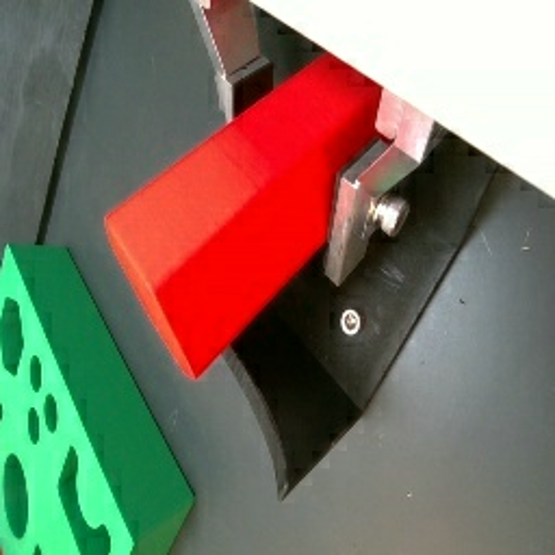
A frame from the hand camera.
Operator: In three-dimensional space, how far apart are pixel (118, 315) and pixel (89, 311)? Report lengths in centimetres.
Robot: The distance of pixel (118, 315) from pixel (89, 311) is about 3.1 cm.
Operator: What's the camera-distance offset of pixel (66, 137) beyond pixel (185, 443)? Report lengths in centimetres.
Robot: Pixel (66, 137) sits deeper in the scene than pixel (185, 443), by 9.0 cm.
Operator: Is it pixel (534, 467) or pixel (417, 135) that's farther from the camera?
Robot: Comparing how far pixel (534, 467) and pixel (417, 135) are from the camera, the farther is pixel (534, 467).
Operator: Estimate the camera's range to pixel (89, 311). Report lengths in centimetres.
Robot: The camera sees pixel (89, 311) at a depth of 29.5 cm.
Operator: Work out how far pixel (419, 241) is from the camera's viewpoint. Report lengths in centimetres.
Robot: Pixel (419, 241) appears at a camera distance of 14.8 cm.
